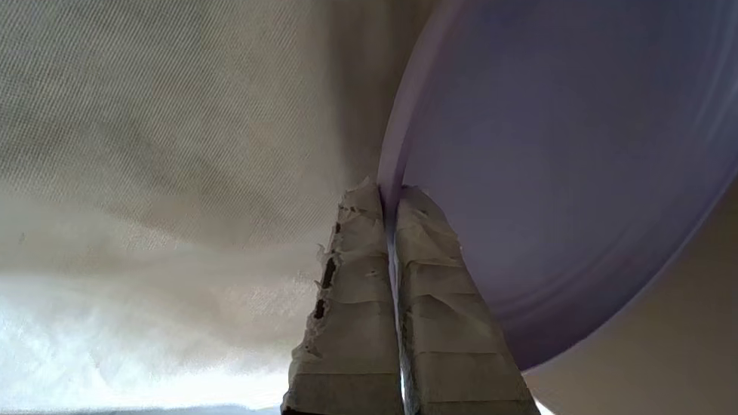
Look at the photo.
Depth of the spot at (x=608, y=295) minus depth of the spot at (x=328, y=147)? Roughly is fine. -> approx. 86 mm
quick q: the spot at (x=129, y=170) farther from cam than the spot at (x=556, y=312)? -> no
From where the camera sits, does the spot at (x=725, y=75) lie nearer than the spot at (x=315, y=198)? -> no
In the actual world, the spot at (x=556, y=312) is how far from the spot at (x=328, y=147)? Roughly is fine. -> approx. 146 mm
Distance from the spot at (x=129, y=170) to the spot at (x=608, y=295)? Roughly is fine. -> approx. 218 mm
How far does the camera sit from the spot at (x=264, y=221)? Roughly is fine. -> approx. 171 mm
